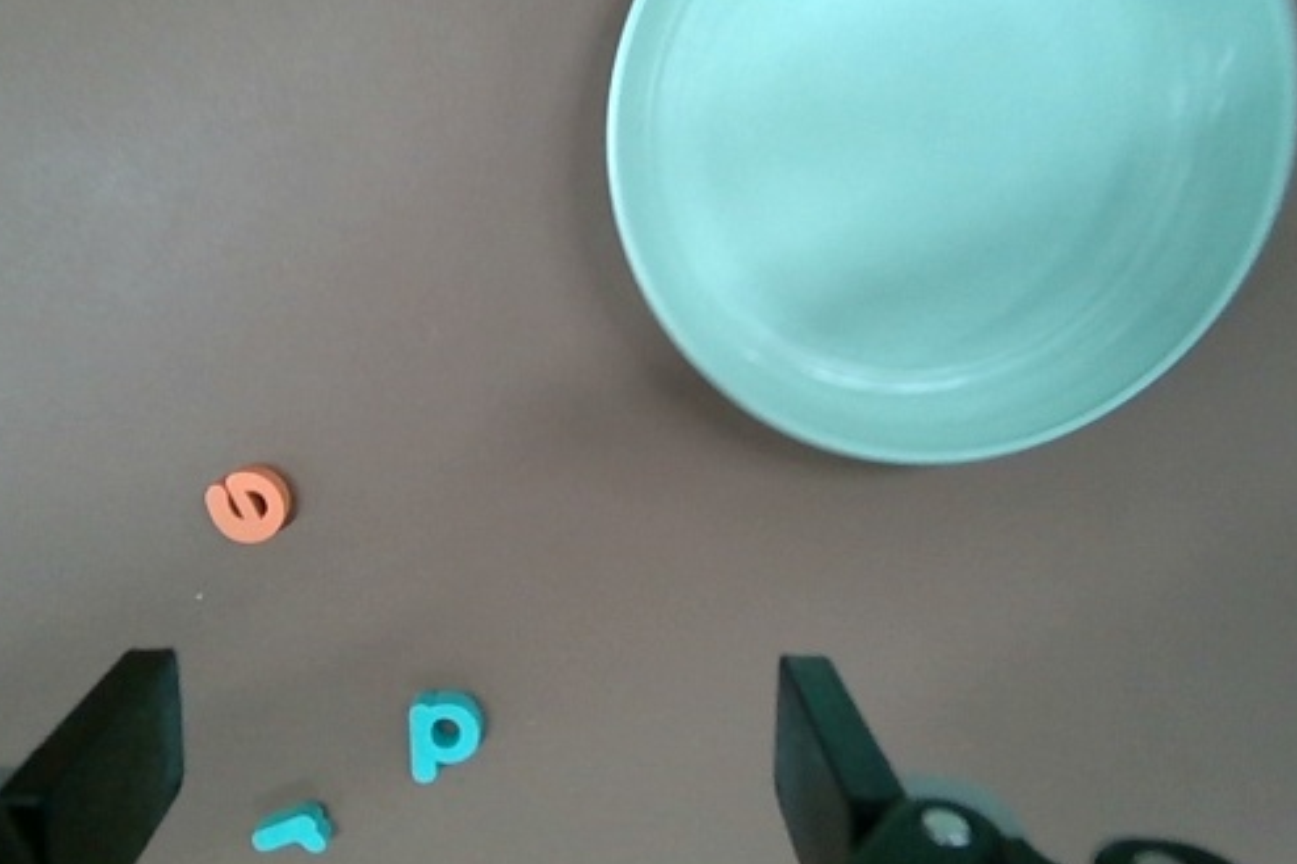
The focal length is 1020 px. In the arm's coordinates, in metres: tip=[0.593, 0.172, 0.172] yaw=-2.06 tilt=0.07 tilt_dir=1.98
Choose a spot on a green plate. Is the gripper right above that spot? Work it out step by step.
Green plate: at (954, 114)
Spot straight below the gripper: (540, 398)
Gap right in the picture ≈ 0.129 m
Gap up in the picture ≈ 0.091 m
Picture right, in the arm's axes = (cos(yaw), sin(yaw)) = (cos(-2.06), sin(-2.06)) = (-0.470, -0.883)
Picture up, in the arm's axes = (-sin(yaw), cos(yaw)) = (0.883, -0.470)
Move = gap right × picture right + gap up × picture up = 0.129 × (-0.470, -0.883) + 0.091 × (0.883, -0.470) = (0.020, -0.157) m
Target = tip + move = (0.593, 0.172) + (0.020, -0.157) = (0.613, 0.015) m
Distance to move = √(0.020² + (-0.157)²) = 0.158 m
Lined up (within 0.02 m)? 0.158 ≥ 0.02, so no
